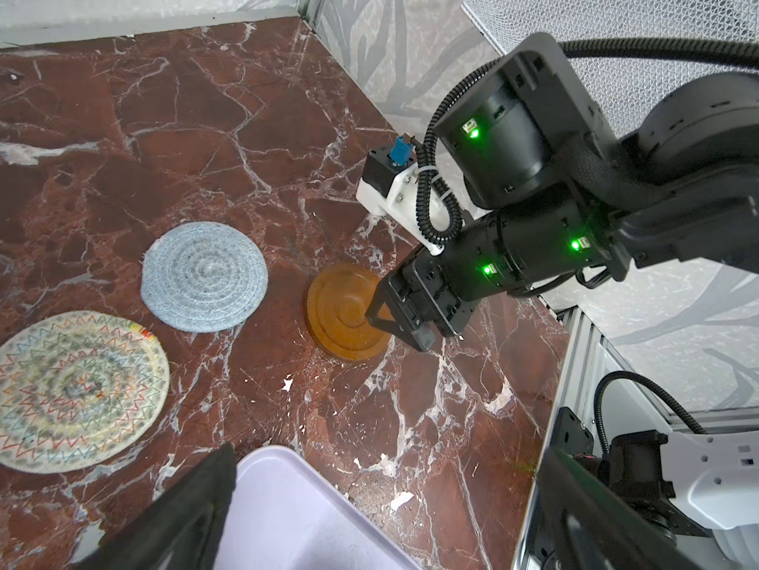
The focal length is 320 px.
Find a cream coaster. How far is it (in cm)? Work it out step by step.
Position in the image: (69, 390)
Endpoints: (31, 326), (105, 459)
Apparent size = √((105 − 31)² + (459 − 326)²) = 152 px
Actual size ≈ 10.6 cm
Distance from the camera = focal length × actual size / apparent size = 320 × 10.6 / 152 = 22.3 cm
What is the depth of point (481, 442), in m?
0.396
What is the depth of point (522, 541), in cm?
37.1
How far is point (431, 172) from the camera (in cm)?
22.1
